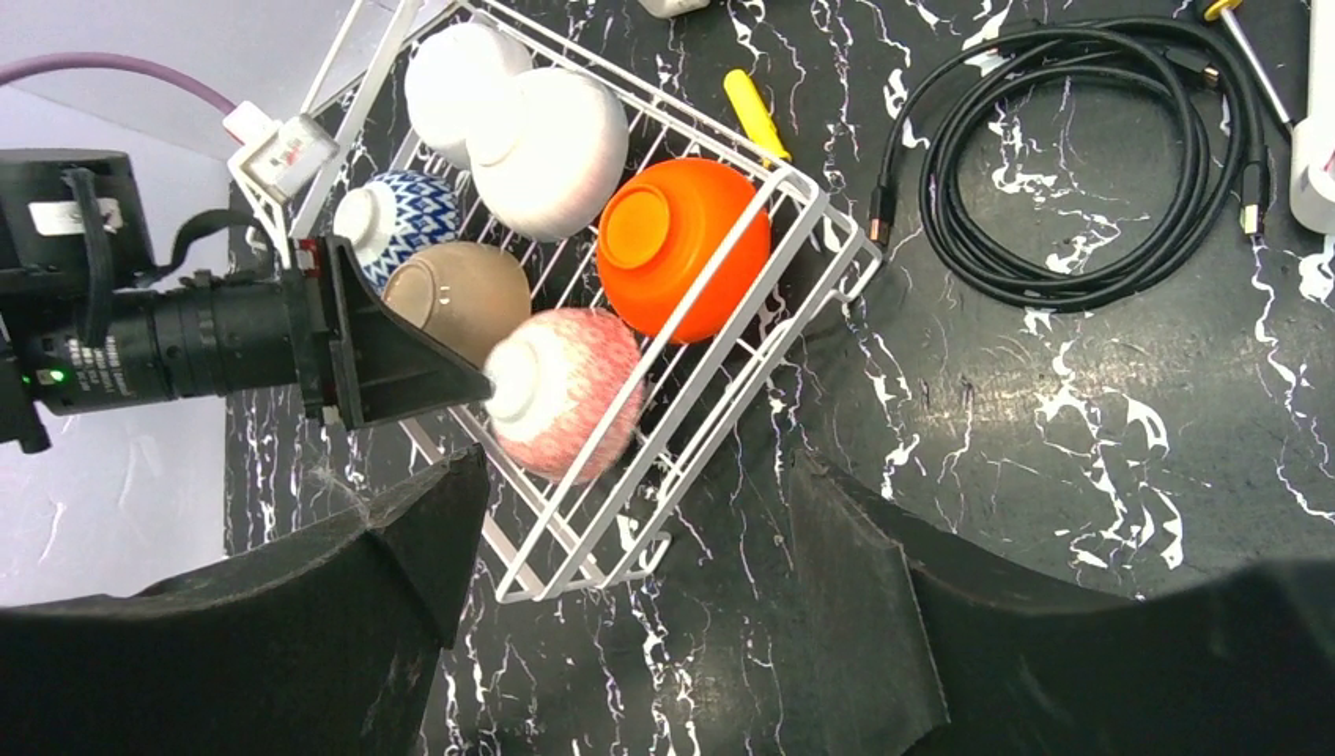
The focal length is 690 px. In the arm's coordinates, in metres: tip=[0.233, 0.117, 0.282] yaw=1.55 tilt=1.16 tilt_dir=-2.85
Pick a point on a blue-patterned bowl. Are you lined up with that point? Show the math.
Blue-patterned bowl: at (395, 216)
Spot straight below the gripper: (936, 491)
Gap right in the image ≈ -0.355 m
Gap up in the image ≈ 0.216 m
Image right, in the arm's axes = (cos(yaw), sin(yaw)) = (cos(1.55), sin(1.55)) = (0.021, 1.000)
Image up, in the arm's axes = (-sin(yaw), cos(yaw)) = (-1.000, 0.021)
Move = gap right × image right + gap up × image up = -0.355 × (0.021, 1.000) + 0.216 × (-1.000, 0.021) = (-0.223, -0.350) m
Goal = tip + move = (0.233, 0.117) + (-0.223, -0.350) = (0.010, -0.233) m
Length of the move = √((-0.223)² + (-0.350)²) = 0.415 m
Lined up (within 0.02 m)? 0.415 ≥ 0.02, so no
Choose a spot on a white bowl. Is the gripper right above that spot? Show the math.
White bowl: at (548, 134)
Spot straight below the gripper: (936, 491)
Gap right in the image ≈ -0.190 m
Gap up in the image ≈ 0.224 m
Image right, in the arm's axes = (cos(yaw), sin(yaw)) = (cos(1.55), sin(1.55)) = (0.021, 1.000)
Image up, in the arm's axes = (-sin(yaw), cos(yaw)) = (-1.000, 0.021)
Move = gap right × image right + gap up × image up = -0.190 × (0.021, 1.000) + 0.224 × (-1.000, 0.021) = (-0.228, -0.185) m
Goal = tip + move = (0.233, 0.117) + (-0.228, -0.185) = (0.005, -0.068) m
Length of the move = √((-0.228)² + (-0.185)²) = 0.294 m
Lined up (within 0.02 m)? 0.294 ≥ 0.02, so no
